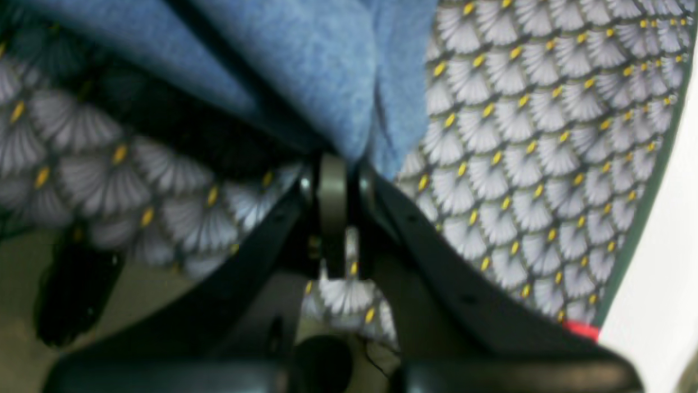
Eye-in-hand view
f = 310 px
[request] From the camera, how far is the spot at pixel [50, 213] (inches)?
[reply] 4.6 in, roughly.
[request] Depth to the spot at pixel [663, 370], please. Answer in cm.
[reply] Estimated at 24.1 cm.
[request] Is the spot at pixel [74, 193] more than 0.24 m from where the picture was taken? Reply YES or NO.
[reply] NO
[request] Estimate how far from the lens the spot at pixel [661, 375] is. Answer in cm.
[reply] Roughly 24.1 cm from the viewpoint.
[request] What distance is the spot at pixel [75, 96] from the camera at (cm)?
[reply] Close to 11.7 cm.
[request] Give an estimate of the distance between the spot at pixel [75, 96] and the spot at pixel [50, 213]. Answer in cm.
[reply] Estimated: 4.6 cm.
